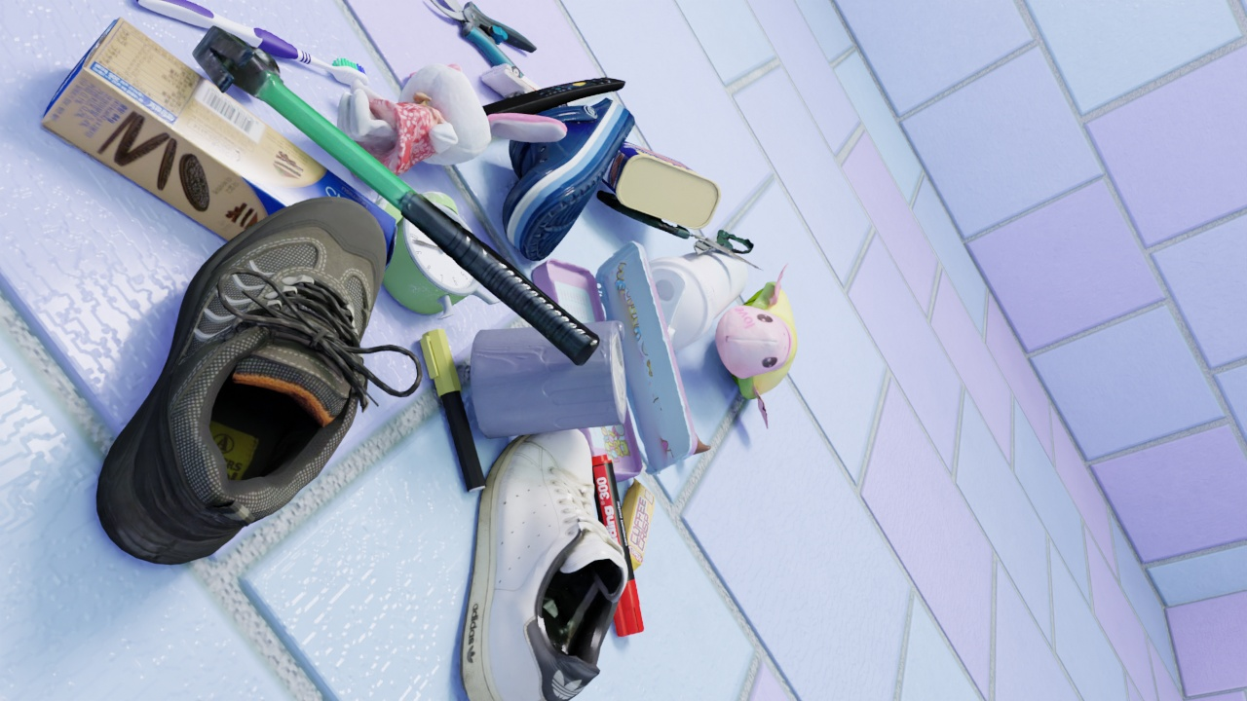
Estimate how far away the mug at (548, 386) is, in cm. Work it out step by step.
Edges: (470, 380), (626, 380)
Physical size parallel to the image plane ≈ 12.1 cm
Size in pixels = 626 - 470 = 156 px
Focal length ≈ 890 px
Distance from the camera = focal length × physical size / size in pixels = 890 × 12.1 / 156 = 69.0 cm
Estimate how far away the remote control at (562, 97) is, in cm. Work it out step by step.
Edges: (487, 114), (624, 81)
Physical size parallel to the image plane ≈ 13.8 cm
Size in pixels = √((624 - 487)² + (114 - 81)²) = 141 px
Distance from the camera = focal length × physical size / size in pixels = 890 × 13.8 / 141 = 87.1 cm
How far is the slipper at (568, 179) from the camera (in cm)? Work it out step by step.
Edges: (613, 98), (513, 247)
Physical size parallel to the image plane ≈ 17.1 cm
Size in pixels = √((613 - 513)² + (247 - 98)²) = 179 px
Distance from the camera = focal length × physical size / size in pixels = 890 × 17.1 / 179 = 85.0 cm
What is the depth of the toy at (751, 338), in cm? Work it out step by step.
Edges: (783, 269), (767, 426)
Physical size parallel to the image plane ≈ 18.2 cm
Size in pixels = √((783 - 767)² + (426 - 269)²) = 158 px
Distance from the camera = focal length × physical size / size in pixels = 890 × 18.2 / 158 = 102.5 cm
